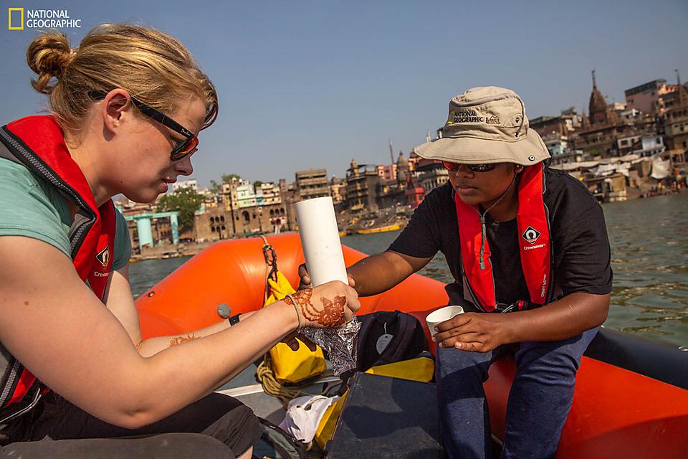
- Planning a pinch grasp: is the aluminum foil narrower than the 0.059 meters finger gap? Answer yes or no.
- No.
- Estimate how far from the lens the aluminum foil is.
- 1.41 meters.
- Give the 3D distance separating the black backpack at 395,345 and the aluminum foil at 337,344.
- 0.67 meters.
